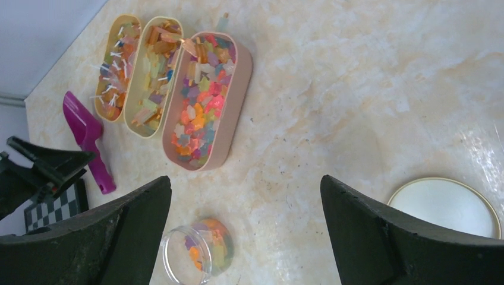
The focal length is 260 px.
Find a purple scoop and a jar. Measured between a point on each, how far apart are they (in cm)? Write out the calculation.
Purple scoop: pixel (86, 127), depth ≈ 51.2 cm
Jar: pixel (205, 237), depth ≈ 33.2 cm
Offset in the image plane ≈ 31.3 cm
Depth offset = 51.2 - 33.2 = 18.0 cm
Total distance = √(offset in the image plane² + depth offset²) = √(31.3² + 18.0²) = 36.1 cm
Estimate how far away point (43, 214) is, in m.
0.64
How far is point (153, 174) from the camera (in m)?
0.46
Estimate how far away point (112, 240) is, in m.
0.08
